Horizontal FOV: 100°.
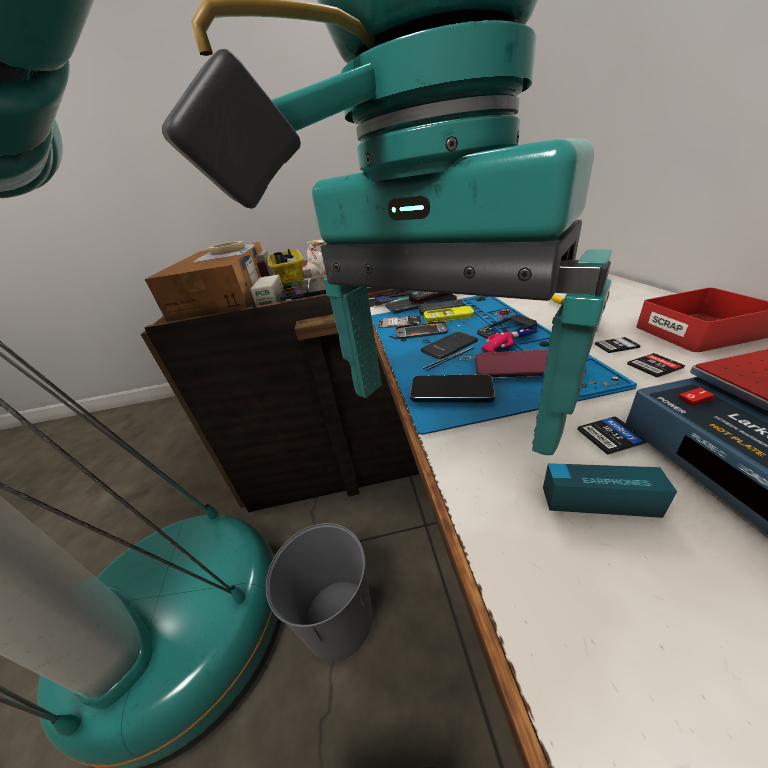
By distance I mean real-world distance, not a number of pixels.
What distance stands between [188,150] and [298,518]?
4.277 feet

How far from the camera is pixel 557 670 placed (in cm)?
20.2

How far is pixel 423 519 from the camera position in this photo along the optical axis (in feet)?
3.76

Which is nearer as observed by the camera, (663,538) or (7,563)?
(663,538)

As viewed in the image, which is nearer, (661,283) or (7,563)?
(7,563)

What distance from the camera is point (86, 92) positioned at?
1381 millimetres

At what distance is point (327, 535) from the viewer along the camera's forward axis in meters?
0.89

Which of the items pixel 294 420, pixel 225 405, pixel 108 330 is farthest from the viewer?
pixel 108 330

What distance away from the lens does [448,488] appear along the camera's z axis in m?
0.33

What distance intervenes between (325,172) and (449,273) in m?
1.90

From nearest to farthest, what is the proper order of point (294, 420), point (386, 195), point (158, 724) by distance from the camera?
point (386, 195) < point (158, 724) < point (294, 420)

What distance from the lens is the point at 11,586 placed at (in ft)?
1.63

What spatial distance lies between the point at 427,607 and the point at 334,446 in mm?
555

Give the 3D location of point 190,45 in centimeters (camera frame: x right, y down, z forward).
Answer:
(-82.3, -144.0, 136.2)

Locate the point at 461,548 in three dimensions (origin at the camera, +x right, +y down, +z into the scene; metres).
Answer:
(0.067, 0.141, 0.275)

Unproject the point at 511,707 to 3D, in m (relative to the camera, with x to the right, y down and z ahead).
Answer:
(0.076, 0.193, 0.191)

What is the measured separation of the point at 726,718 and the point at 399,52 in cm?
34.7

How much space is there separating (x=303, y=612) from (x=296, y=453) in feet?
1.56

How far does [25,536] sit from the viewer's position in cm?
55.6

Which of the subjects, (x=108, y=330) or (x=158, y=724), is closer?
(x=158, y=724)

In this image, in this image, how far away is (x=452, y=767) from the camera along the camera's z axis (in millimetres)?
661

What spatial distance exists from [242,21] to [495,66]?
2.01m

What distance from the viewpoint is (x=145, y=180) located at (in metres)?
1.56
